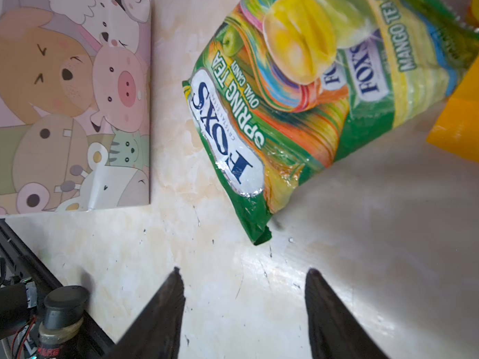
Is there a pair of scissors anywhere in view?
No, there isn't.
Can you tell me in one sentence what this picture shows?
A bag of Fox's Spring Tea candy lies on a pale, glossy surface near a box decorated with cartoon animals, with two dark gripper fingers at the bottom edge.
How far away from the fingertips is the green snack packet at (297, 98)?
About 3.2 inches
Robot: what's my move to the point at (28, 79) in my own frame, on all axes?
5.4 inches to the left, then 2.3 inches up, then 3.7 inches forward
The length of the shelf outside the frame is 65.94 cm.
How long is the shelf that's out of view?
65.94 cm
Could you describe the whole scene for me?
A pale, shiny surface holds a colourful green and yellow Fox's candy bag, with part of something yellow-orange at the right edge. At the upper left is a box printed with cartoon animals, including a pink pig. Two dark gripper fingers reach in from the bottom, and some black equipment is visible in the lower left corner.
